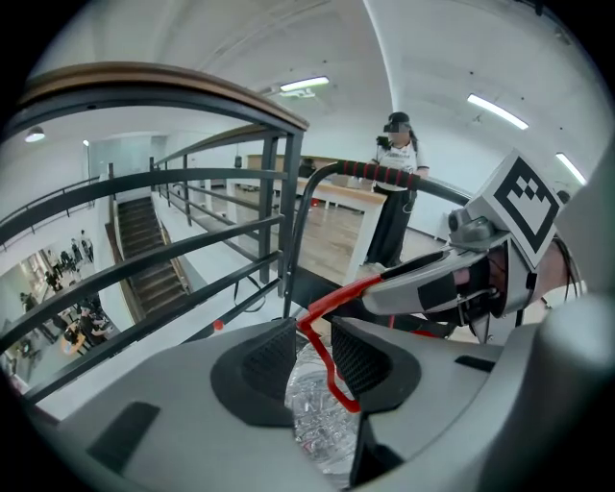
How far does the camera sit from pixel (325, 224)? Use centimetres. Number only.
259.9
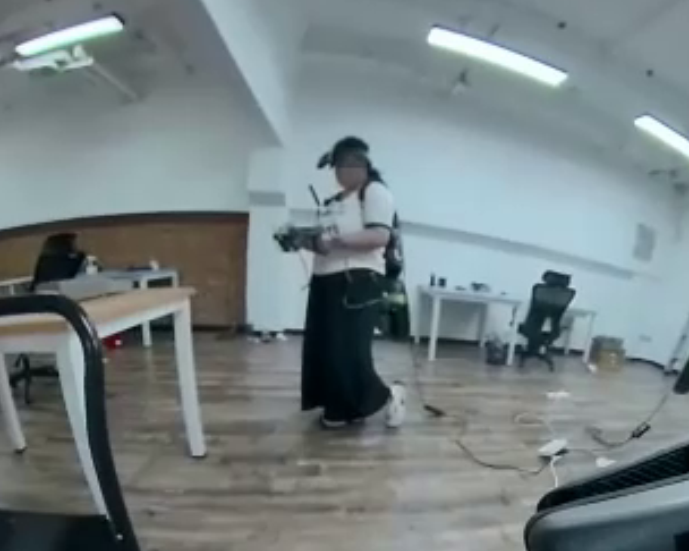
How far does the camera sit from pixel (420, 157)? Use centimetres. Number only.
418.0
